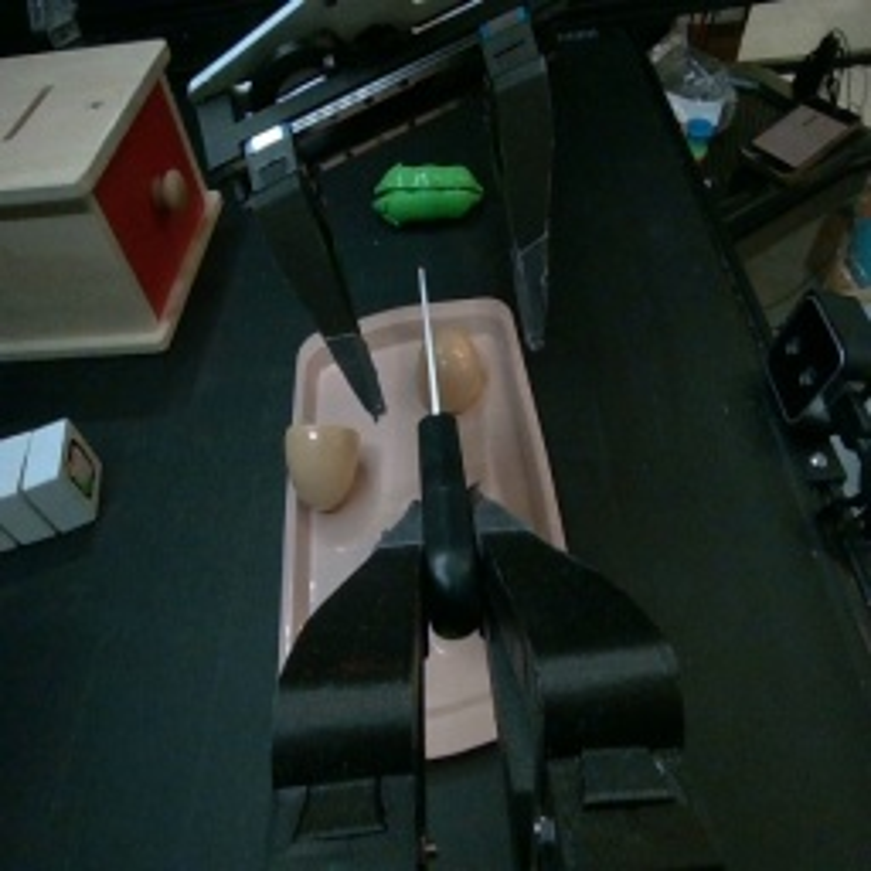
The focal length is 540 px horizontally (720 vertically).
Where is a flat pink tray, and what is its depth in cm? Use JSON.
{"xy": [358, 512], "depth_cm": 30.6}
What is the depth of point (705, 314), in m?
0.345
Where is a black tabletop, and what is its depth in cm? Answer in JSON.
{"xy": [648, 409], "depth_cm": 31.5}
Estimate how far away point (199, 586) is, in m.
0.299
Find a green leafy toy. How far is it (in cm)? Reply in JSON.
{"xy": [426, 188], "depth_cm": 40.8}
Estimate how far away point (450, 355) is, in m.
0.319
